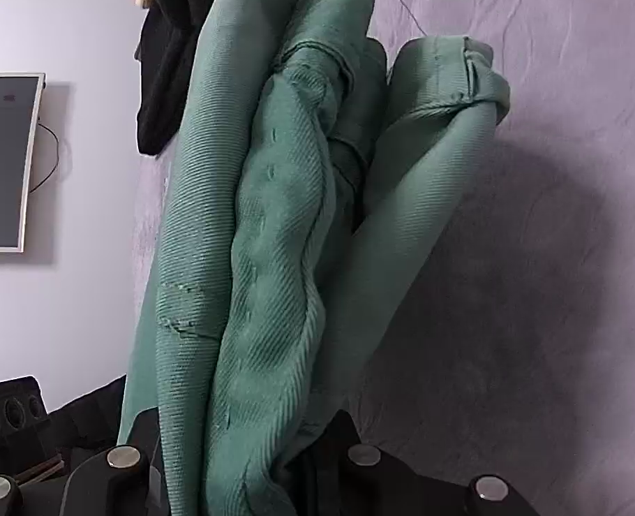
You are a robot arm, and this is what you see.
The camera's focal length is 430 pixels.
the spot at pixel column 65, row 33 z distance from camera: 1.5 m
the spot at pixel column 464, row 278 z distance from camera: 0.2 m
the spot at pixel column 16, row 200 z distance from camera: 1.3 m
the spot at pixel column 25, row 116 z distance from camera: 1.3 m
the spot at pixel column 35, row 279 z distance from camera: 1.3 m
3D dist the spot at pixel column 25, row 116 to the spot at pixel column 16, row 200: 0.4 m
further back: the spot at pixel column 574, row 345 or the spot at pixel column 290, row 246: the spot at pixel column 574, row 345
